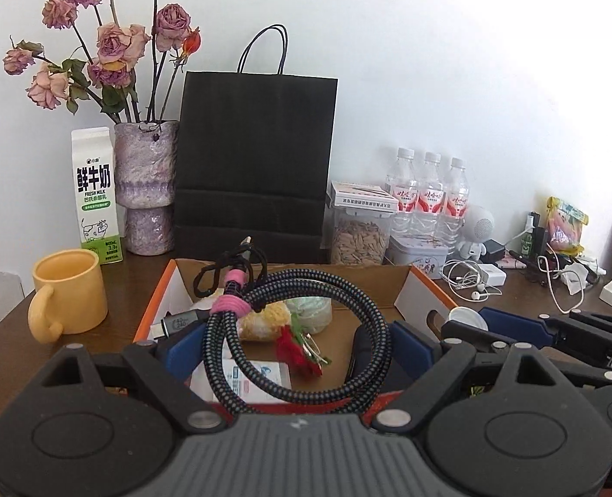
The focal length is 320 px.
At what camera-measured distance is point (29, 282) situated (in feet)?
2.133

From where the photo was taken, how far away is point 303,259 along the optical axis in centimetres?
56.4

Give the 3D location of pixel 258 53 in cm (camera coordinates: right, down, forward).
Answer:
(-8.7, -36.4, 52.1)

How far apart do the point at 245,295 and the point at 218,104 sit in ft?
1.374

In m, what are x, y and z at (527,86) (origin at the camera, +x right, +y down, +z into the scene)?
(0.546, -0.394, 0.580)

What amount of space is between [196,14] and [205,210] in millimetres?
398

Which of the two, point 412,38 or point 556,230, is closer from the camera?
point 412,38

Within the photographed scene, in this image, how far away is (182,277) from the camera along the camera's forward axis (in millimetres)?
391

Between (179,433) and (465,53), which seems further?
(465,53)

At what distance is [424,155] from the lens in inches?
24.02

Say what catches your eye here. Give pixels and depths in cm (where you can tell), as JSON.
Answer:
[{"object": "coiled black braided cable", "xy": [302, 337]}, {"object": "white packet", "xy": [242, 386]}, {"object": "yellow mug", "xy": [70, 292], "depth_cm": 29.5}, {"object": "open orange-edged cardboard box", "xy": [410, 290], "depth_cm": 43.3}]

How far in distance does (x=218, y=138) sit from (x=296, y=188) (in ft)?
0.500

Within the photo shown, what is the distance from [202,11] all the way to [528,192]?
0.855 meters

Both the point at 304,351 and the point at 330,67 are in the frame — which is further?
the point at 330,67

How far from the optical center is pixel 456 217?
62.4 centimetres

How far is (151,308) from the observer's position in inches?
10.96

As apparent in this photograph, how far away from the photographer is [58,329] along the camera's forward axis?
0.946 feet

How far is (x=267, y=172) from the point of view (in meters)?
0.510
